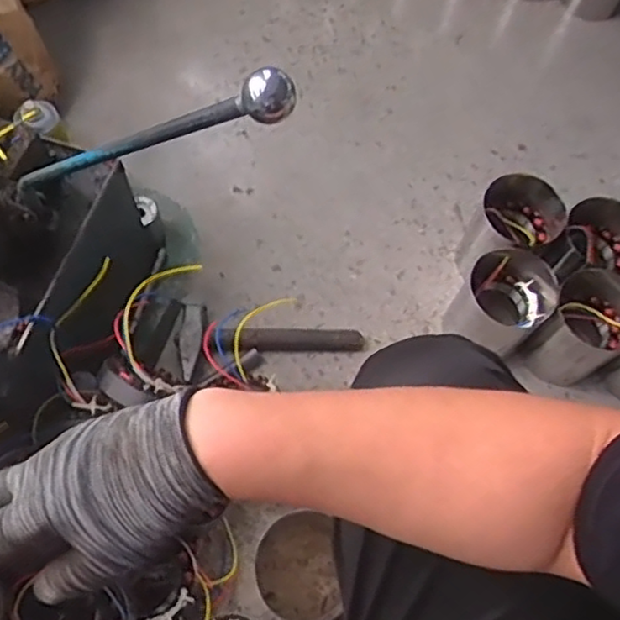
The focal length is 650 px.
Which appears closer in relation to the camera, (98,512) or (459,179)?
(98,512)

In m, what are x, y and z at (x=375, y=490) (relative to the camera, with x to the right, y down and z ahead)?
(0.037, 0.101, 0.366)

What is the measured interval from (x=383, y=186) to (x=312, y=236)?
0.160 meters

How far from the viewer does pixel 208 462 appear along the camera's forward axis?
1.140ft

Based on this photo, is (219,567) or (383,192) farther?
(383,192)

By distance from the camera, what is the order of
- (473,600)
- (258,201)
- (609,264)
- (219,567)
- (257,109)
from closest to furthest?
1. (257,109)
2. (473,600)
3. (219,567)
4. (609,264)
5. (258,201)

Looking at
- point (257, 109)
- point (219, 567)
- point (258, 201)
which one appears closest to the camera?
point (257, 109)

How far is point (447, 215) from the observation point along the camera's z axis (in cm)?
110.9

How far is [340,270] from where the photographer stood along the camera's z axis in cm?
107.0

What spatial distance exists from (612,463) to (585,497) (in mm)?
24

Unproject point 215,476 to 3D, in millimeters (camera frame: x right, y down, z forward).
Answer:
(-50, 89, 349)

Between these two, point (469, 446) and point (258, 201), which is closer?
point (469, 446)

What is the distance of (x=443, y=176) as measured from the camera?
45.38 inches

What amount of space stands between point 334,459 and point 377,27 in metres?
1.137

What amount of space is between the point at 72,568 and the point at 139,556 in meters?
0.041

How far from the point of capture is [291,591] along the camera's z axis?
867 millimetres

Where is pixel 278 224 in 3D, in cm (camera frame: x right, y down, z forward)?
(-5.3, -14.3, 110.0)

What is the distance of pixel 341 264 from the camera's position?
3.522ft

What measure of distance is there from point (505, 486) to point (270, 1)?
122.1cm

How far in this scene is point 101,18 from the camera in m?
1.291

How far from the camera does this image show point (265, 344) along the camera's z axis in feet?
3.239

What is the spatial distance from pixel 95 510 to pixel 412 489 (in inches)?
6.84

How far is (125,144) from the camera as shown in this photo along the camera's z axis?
18.29 inches
